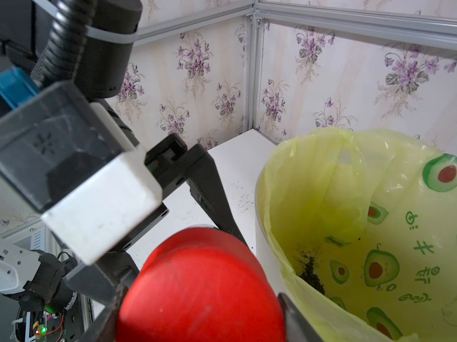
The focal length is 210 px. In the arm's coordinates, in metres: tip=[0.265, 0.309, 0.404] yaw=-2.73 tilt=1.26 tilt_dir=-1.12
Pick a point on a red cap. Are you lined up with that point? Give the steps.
Red cap: at (202, 320)
Going straight down, the gripper lands at: (204, 304)
Error right in the picture ≈ 0.002 m
Error up in the picture ≈ -0.013 m
Picture right, in the arm's axes = (cos(yaw), sin(yaw)) = (cos(-2.73), sin(-2.73)) = (-0.916, -0.400)
Picture up, in the arm's axes = (-sin(yaw), cos(yaw)) = (0.400, -0.916)
Move = error right × picture right + error up × picture up = 0.002 × (-0.916, -0.400) + (-0.013) × (0.400, -0.916) = (-0.007, 0.011) m
New position = tip + move = (0.265, 0.309) + (-0.007, 0.011) = (0.258, 0.320) m
Length of the move = √((-0.007)² + 0.011²) = 0.013 m
Lined up (within 0.02 m)? 0.013 < 0.02, so yes
